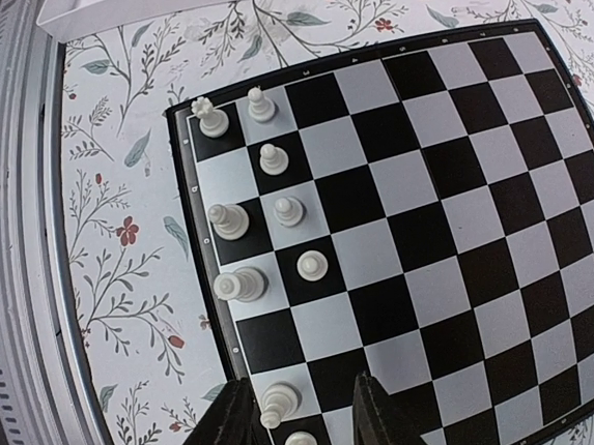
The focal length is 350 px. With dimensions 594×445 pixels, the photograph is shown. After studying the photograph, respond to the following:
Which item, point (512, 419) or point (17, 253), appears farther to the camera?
point (17, 253)

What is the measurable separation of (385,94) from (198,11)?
0.166 metres

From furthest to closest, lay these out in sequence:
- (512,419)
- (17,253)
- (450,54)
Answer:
1. (17,253)
2. (450,54)
3. (512,419)

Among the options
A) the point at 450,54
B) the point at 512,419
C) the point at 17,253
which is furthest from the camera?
the point at 17,253

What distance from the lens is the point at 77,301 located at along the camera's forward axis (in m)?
0.216

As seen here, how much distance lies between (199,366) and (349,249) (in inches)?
4.61

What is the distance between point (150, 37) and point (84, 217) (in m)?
0.151

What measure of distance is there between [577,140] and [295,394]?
0.780 ft

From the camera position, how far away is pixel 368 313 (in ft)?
0.590

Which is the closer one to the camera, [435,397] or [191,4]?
[435,397]

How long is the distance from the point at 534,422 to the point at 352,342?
0.132m

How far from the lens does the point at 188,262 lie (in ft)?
0.694

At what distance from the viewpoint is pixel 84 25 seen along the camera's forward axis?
0.773 feet

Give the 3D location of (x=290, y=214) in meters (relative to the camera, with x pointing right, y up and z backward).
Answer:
(-0.003, 0.004, -0.184)

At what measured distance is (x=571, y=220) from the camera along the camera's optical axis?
17.3cm

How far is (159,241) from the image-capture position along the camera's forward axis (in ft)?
0.707

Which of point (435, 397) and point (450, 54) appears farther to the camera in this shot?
point (450, 54)

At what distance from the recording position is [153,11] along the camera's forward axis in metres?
0.238

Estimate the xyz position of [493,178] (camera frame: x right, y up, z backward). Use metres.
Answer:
(0.114, 0.025, -0.183)

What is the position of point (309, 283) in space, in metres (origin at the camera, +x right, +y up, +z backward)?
(0.007, -0.032, -0.185)

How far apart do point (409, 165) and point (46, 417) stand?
1.073 feet

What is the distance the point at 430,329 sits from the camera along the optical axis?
6.89 inches

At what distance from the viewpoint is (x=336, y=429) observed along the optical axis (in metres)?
0.172
